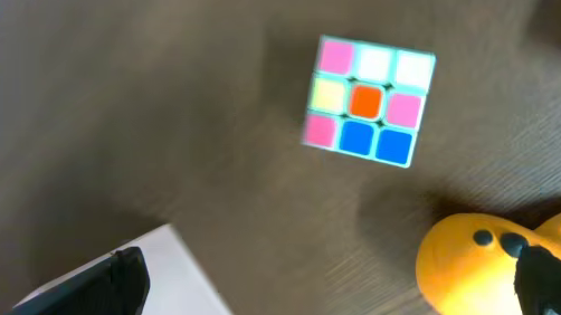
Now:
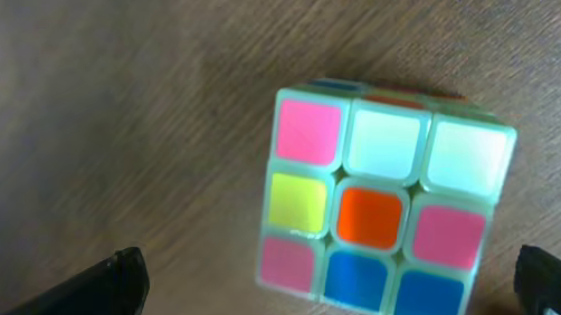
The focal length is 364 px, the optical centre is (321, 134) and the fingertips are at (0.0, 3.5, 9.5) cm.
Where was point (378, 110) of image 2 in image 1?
[371, 46]
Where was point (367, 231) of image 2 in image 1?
[364, 109]
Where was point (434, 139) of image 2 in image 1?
[397, 61]
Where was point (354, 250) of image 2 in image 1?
[357, 120]
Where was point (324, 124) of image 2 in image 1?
[345, 53]
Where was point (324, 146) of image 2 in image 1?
[344, 65]
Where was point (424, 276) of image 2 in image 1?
[391, 132]
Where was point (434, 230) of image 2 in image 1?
[397, 107]
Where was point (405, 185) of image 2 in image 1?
[383, 84]
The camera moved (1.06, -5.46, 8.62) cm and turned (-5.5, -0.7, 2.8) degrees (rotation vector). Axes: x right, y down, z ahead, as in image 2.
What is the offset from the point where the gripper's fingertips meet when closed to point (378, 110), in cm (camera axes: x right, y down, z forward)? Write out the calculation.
In image 1: (371, 46)
Lens distortion: small
Corrected for the turn = (371, 46) rotated by (5.5, 0.7, -2.8) degrees = (372, 5)
Disparity in y = 5 - 110 = -105 px
Pixels from centre = 5 - 134 = -129 px
Depth = (focal length * move down - pixels from centre * move ahead) / disparity = (364 * (-5.46) - (-129) * 8.62) / (-105) = (-1987.44 - (-1111.98)) / (-105) = -875.46 / (-105) = 8.3 cm
Right of the camera = (x - centre x) * depth / focal length = (378 - 321) * 8.3 / 364 = 1.3 cm
Down from the camera = (y - centre y) * depth / focal length = (110 - 134) * 8.3 / 364 = -0.5 cm
Offset = (right, down, depth) - fingertips = (1.3, -0.5, 8.3) - (0.0, 3.5, 9.5) = (1.3, -4.0, -1.2) cm
Is that point where the fingertips would close? no
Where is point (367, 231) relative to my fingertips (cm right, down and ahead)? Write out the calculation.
In image 1: (364, 109)
Lens distortion: small
Corrected for the turn = (364, 109) rotated by (5.5, 0.7, -2.8) degrees = (367, 71)
Disparity in y = 71 - 231 = -160 px
Pixels from centre = 71 - 134 = -63 px
Depth = (focal length * move down - pixels from centre * move ahead) / disparity = (364 * (-5.46) - (-63) * 8.62) / (-160) = (-1987.44 - (-543.06)) / (-160) = -1444.38 / (-160) = 9.0 cm
Right of the camera = (x - centre x) * depth / focal length = (367 - 321) * 9.0 / 364 = 1.1 cm
Down from the camera = (y - centre y) * depth / focal length = (231 - 134) * 9.0 / 364 = 2.4 cm
Offset = (right, down, depth) - fingertips = (1.1, 2.4, 9.0) - (0.0, 3.5, 9.5) = (1.1, -1.1, -0.5) cm
Is that point where the fingertips would close? maybe
